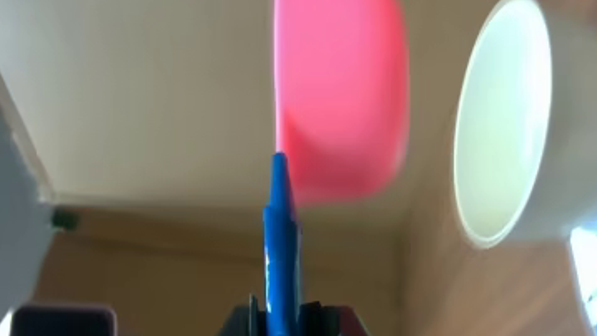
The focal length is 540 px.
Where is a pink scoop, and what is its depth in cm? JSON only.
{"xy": [341, 67], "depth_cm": 12.7}
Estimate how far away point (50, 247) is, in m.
1.134
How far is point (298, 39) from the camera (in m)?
0.128
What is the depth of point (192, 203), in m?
1.165
